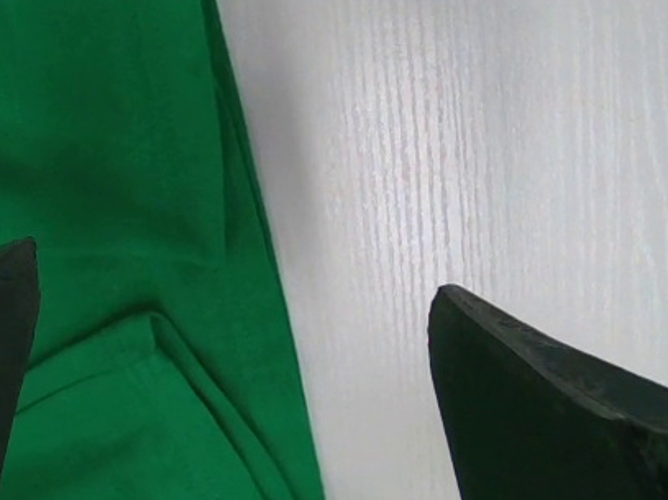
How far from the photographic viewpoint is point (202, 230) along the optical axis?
0.230m

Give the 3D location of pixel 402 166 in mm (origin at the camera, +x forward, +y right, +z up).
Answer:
(237, 22, 28)

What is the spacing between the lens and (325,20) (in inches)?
8.69

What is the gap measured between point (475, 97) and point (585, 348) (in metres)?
0.098

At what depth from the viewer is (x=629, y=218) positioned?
0.829ft

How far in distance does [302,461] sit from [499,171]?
12.2cm

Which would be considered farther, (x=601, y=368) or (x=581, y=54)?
(x=581, y=54)

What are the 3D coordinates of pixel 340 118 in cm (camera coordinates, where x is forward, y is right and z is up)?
(23.0, 0.1, 4.3)

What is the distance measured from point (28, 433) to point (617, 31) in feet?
0.779

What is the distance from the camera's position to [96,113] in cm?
21.7

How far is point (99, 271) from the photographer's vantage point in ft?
0.754

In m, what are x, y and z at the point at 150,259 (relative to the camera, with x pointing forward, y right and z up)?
(0.230, -0.061, -0.003)

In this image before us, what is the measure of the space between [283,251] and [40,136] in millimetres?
88

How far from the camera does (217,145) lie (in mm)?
225

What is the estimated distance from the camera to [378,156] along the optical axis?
235mm

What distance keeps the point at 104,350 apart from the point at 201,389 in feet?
0.118

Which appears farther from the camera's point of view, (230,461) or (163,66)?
(230,461)

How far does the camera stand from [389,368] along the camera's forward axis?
256mm

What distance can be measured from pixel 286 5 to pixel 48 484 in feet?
0.606

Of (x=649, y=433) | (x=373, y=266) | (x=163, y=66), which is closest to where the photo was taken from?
(x=649, y=433)

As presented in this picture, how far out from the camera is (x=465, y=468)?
0.429 feet

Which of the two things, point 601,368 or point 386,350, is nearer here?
point 601,368

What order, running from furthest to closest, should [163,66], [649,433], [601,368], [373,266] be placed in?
[373,266], [163,66], [601,368], [649,433]
